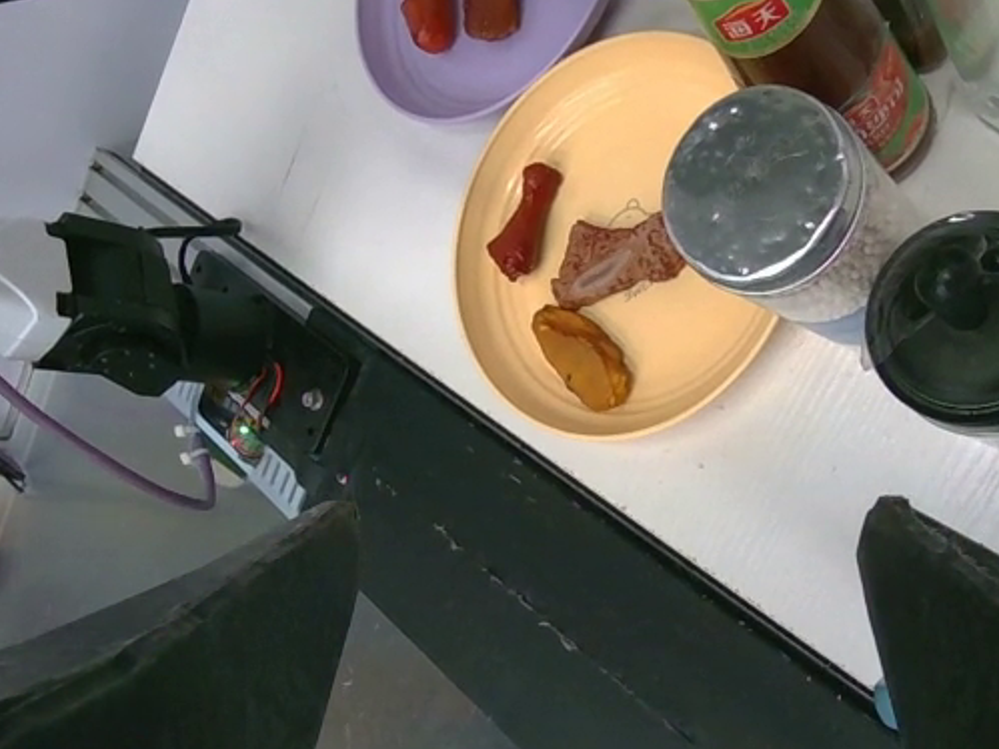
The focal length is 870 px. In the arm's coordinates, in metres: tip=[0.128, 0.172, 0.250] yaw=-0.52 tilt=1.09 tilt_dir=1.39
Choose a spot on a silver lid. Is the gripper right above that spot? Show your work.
Silver lid: pixel (767, 173)
Spot straight below the gripper: (938, 506)
Offset right in the picture ≈ -0.008 m
Offset up in the picture ≈ 0.094 m
Picture right, in the arm's axes = (cos(yaw), sin(yaw)) = (cos(-0.52), sin(-0.52)) = (0.868, -0.497)
Picture up, in the arm's axes = (-sin(yaw), cos(yaw)) = (0.497, 0.868)
Move = offset right · picture right + offset up · picture up = -0.008 · (0.868, -0.497) + 0.094 · (0.497, 0.868) = (0.040, 0.086) m
Target = tip + move = (0.128, 0.172) + (0.040, 0.086) = (0.168, 0.258) m
Length of the move = √(0.040² + 0.086²) = 0.095 m
Lined up (within 0.02 m)? 0.095 ≥ 0.02, so no
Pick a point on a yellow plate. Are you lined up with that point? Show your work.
Yellow plate: pixel (607, 111)
Spot straight below the gripper: (938, 506)
Offset right in the picture ≈ -0.153 m
Offset up in the picture ≈ 0.204 m
Picture right, in the arm's axes = (cos(yaw), sin(yaw)) = (cos(-0.52), sin(-0.52)) = (0.868, -0.497)
Picture up, in the arm's axes = (-sin(yaw), cos(yaw)) = (0.497, 0.868)
Move = offset right · picture right + offset up · picture up = -0.153 · (0.868, -0.497) + 0.204 · (0.497, 0.868) = (-0.031, 0.253) m
Target = tip + move = (0.128, 0.172) + (-0.031, 0.253) = (0.097, 0.425) m
Length of the move = √((-0.031)² + 0.253²) = 0.255 m
Lined up (within 0.02 m)? 0.255 ≥ 0.02, so no
